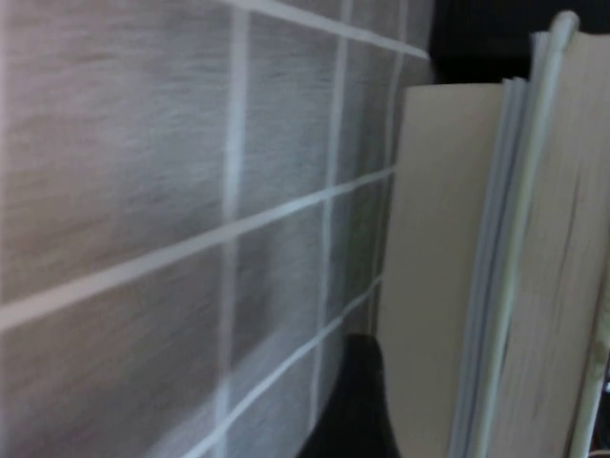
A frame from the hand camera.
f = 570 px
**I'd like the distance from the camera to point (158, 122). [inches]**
Around 4 in.

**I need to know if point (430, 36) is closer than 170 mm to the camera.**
Nope.

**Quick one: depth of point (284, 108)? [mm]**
Depth: 128 mm.

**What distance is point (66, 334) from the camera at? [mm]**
It's 84 mm away.

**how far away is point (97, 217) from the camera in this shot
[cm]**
Somewhere near 9 cm.

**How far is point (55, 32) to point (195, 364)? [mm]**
65 mm or so.

